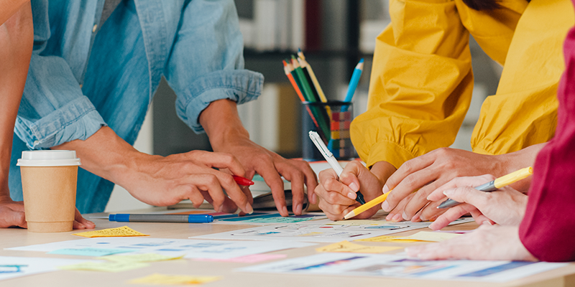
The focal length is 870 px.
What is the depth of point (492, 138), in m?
1.37
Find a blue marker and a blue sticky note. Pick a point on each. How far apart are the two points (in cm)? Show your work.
Blue marker: pixel (162, 218), depth ≈ 124.7 cm
Blue sticky note: pixel (89, 252), depth ≈ 94.4 cm
Offset across the image ≈ 3.7 cm
Depth offset = 124.7 − 94.4 = 30.3 cm
Straight-line distance = √(offset across the image² + depth offset²) = √(3.7² + 30.3²) = 30.5 cm
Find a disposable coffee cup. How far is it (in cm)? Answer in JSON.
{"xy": [49, 189], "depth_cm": 112.9}
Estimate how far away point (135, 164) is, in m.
1.33
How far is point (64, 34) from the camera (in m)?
1.46
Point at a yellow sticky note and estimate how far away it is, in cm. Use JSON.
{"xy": [103, 266], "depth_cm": 85.0}
